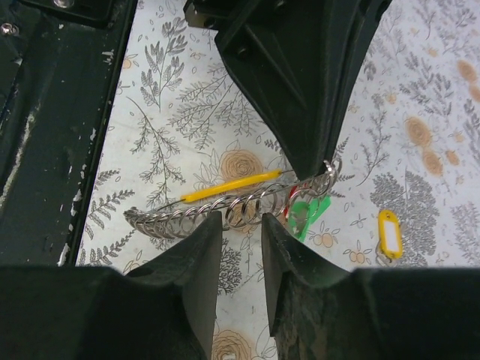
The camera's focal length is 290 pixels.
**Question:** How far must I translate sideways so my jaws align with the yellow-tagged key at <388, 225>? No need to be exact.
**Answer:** Right 14cm

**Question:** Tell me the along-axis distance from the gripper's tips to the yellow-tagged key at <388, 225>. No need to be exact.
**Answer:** 7cm

